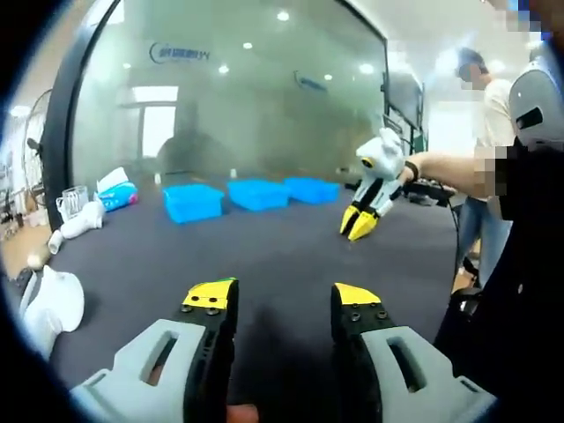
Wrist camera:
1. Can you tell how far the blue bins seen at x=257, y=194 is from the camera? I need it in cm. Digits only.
43.9
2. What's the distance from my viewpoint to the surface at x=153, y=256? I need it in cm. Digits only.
21.2
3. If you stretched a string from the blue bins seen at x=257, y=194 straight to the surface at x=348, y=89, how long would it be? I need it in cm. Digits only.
97.5
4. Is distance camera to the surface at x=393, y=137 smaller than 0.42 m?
Yes
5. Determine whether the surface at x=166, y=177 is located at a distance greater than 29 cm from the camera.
Yes
